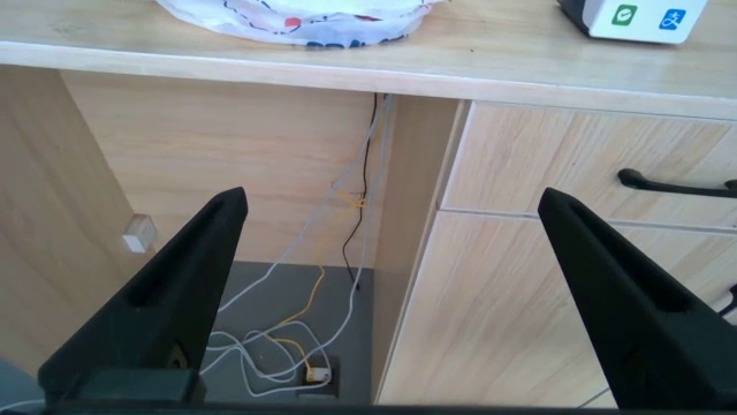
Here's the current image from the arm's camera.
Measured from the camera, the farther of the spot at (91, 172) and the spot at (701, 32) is the spot at (91, 172).
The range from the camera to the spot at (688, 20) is 362 mm.
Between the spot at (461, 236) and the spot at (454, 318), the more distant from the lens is the spot at (454, 318).
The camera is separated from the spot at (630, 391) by 85 mm.
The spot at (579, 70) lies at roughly 326 mm from the camera.
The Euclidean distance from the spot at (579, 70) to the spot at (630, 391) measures 315 mm.
